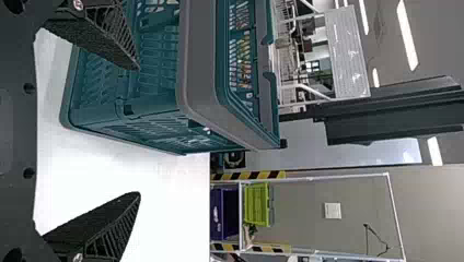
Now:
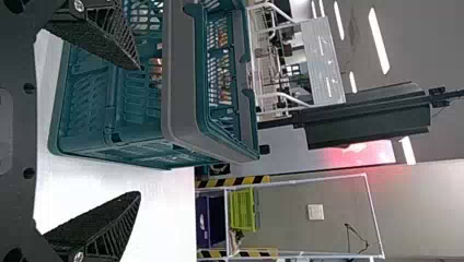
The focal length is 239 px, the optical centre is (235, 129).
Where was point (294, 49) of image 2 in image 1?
[315, 45]
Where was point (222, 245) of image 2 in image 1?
[235, 238]
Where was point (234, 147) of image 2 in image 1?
[254, 128]
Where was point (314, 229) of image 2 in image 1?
[331, 228]
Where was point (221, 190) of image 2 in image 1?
[236, 183]
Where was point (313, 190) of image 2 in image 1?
[331, 188]
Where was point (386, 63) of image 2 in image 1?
[414, 59]
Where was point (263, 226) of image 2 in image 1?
[277, 222]
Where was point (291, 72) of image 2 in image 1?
[310, 69]
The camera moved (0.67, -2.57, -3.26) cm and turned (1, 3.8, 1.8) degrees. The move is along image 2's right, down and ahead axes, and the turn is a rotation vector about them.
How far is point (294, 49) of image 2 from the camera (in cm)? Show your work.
In image 1: (315, 45)
Lens distortion: small
Corrected for the turn = (315, 45) rotated by (-1, -3.8, -1.8) degrees = (295, 49)
Shift in x = 295 - 294 = 1 px, too small to triangulate
Estimated depth ≈ 928.2 cm
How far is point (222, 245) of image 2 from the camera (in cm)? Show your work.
In image 1: (235, 238)
Lens distortion: small
Corrected for the turn = (235, 238) rotated by (-1, -3.8, -1.8) degrees = (223, 243)
Shift in y = 243 - 245 = -2 px, too small to triangulate
Estimated depth ≈ 201.0 cm
